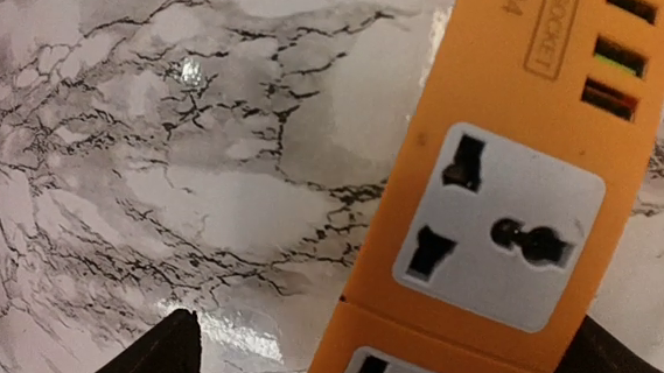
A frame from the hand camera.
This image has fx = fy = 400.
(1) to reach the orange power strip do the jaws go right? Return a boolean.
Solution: True
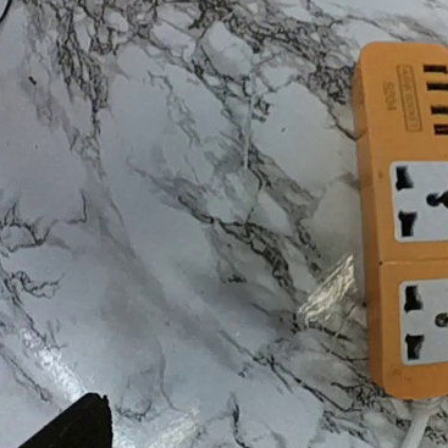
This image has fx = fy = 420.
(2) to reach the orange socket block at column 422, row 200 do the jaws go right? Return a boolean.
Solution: True
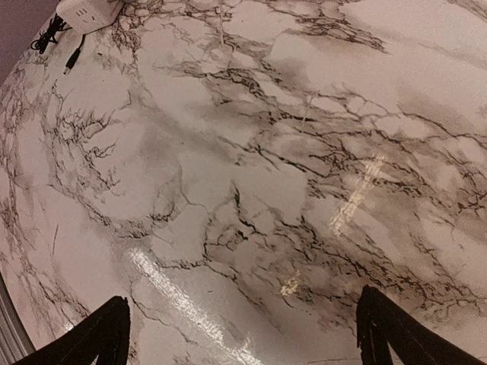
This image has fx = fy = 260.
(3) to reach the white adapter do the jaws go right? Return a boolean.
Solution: False
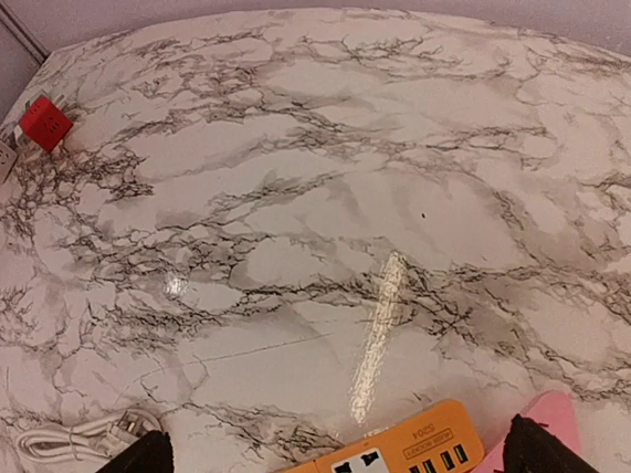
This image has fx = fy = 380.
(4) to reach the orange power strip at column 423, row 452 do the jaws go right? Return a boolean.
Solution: True
